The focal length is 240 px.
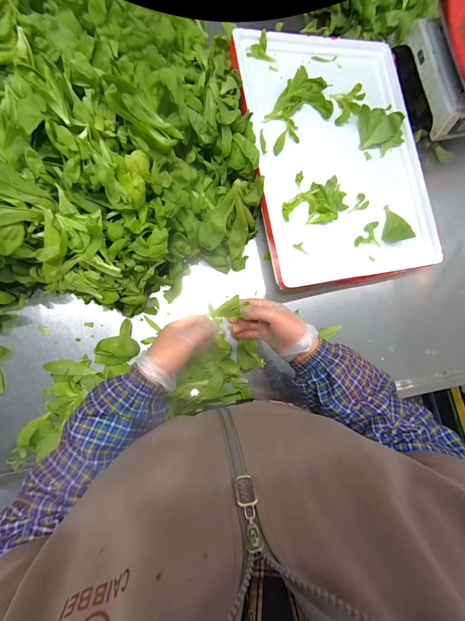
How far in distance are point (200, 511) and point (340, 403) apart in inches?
8.65

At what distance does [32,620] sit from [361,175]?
2.410 ft

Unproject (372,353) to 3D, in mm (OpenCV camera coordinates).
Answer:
(299, 92, 511)

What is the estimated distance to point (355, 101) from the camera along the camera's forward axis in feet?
1.729

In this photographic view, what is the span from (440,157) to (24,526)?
3.309 ft

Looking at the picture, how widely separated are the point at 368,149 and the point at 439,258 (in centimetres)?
28.6

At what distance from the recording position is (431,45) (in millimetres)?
514

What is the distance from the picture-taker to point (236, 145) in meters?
0.428

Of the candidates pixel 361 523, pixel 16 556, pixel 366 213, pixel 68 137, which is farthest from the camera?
pixel 366 213

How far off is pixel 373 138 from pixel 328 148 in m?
0.105

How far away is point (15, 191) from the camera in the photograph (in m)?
0.313

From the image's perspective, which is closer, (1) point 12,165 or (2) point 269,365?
(1) point 12,165

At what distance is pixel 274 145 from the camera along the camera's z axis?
0.479 metres

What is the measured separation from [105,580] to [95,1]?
2.360 ft

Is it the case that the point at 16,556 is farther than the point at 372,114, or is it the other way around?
the point at 372,114

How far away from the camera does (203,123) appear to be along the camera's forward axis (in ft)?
1.256

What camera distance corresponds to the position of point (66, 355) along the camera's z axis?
444 millimetres

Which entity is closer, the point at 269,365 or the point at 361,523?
the point at 361,523

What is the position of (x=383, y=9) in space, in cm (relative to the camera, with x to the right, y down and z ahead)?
(34.8, -69.4, 54.9)

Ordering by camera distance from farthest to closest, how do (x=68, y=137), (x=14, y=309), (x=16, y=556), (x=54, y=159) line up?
(x=14, y=309)
(x=54, y=159)
(x=68, y=137)
(x=16, y=556)

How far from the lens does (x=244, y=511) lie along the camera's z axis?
6.83 inches

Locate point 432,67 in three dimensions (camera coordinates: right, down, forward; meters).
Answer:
(0.434, -0.525, 0.516)

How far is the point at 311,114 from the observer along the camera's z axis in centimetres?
51.0
